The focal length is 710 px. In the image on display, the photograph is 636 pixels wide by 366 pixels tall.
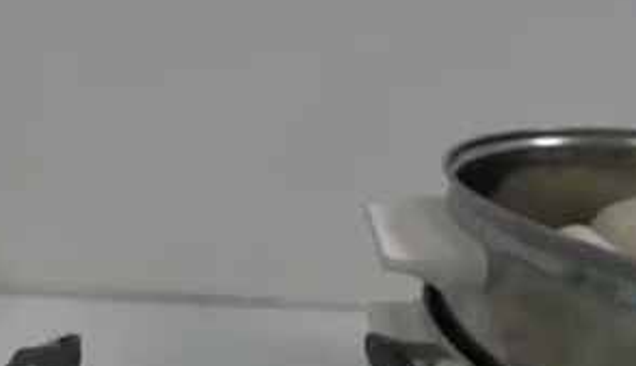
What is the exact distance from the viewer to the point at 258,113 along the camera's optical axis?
658 mm

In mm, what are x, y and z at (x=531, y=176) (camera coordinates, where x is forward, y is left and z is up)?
(476, -130, 4)

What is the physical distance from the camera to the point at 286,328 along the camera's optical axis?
67.0 centimetres

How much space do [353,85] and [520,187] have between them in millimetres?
227

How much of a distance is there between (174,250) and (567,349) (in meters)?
0.464

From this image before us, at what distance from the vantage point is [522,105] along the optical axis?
2.220 feet

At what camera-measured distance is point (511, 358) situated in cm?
31.8

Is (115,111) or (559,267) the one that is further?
(115,111)

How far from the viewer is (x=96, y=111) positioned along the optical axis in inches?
25.32

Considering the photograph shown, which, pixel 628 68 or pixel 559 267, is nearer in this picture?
pixel 559 267

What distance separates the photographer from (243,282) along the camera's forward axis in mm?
706

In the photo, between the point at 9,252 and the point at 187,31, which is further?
the point at 9,252

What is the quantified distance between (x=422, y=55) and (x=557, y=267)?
394 millimetres

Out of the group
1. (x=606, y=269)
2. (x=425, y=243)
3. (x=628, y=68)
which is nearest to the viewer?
(x=606, y=269)

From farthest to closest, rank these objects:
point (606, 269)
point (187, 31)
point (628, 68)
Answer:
point (628, 68), point (187, 31), point (606, 269)

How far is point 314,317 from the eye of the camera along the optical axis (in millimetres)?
695

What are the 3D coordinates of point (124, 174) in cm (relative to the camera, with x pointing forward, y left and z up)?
(66.3, 18.7, 0.8)

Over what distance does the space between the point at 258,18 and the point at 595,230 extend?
1.077 feet

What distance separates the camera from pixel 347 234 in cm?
70.0

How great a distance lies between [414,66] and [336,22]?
0.080m

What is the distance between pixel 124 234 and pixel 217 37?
21.2cm

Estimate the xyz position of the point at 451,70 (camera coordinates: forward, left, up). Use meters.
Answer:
(0.661, -0.114, 0.100)

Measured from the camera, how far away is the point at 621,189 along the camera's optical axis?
1.622ft
